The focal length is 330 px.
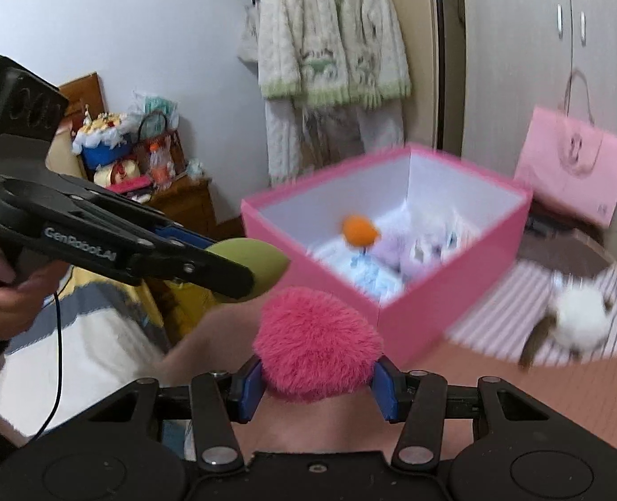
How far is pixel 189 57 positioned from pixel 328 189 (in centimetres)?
129.5

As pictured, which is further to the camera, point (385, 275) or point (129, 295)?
point (129, 295)

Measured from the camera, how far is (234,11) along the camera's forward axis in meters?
1.232

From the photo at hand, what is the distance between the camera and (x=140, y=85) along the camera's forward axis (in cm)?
118.9

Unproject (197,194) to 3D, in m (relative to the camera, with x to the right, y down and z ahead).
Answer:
(-0.421, -0.218, 1.205)

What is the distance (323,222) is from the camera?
0.427 metres

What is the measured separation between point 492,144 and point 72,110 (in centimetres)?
157.5

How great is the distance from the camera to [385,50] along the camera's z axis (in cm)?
101.3

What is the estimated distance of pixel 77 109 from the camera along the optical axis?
102.9 centimetres

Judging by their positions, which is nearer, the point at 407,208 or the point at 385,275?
the point at 385,275

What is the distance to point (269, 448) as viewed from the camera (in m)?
0.231

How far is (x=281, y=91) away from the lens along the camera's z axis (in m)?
0.940

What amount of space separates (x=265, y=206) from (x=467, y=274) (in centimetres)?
22.0

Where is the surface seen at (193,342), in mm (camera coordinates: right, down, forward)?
(-128, 100, 344)

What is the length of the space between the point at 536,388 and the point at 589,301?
0.346 ft

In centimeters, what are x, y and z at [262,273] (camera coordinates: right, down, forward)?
(-2.7, 1.3, 19.1)

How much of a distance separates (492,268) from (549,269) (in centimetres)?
19.2

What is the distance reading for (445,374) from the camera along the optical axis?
0.897 feet

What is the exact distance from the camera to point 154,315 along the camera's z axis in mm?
1005

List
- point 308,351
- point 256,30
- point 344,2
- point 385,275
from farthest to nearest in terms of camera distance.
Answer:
1. point 256,30
2. point 344,2
3. point 385,275
4. point 308,351

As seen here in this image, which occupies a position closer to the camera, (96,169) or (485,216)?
(485,216)

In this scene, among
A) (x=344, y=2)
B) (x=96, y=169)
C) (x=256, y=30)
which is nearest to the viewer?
(x=344, y=2)

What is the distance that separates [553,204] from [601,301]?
2.090 ft
